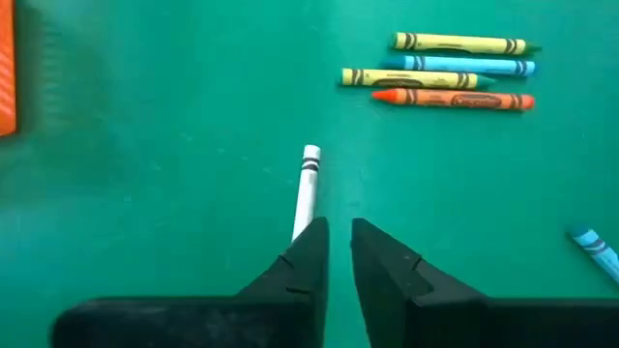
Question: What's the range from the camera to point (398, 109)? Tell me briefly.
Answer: The depth of point (398, 109) is 17.7 centimetres.

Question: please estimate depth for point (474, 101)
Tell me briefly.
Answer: From the lens, point (474, 101) is about 17.5 centimetres away.

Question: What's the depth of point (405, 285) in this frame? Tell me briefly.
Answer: Point (405, 285) has a depth from the camera of 6.2 centimetres.

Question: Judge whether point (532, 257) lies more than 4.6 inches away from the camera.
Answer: Yes

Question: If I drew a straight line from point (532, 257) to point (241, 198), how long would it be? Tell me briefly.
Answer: Measured in 3D, the distance from point (532, 257) to point (241, 198) is 15.7 centimetres.

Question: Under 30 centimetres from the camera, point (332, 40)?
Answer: Yes

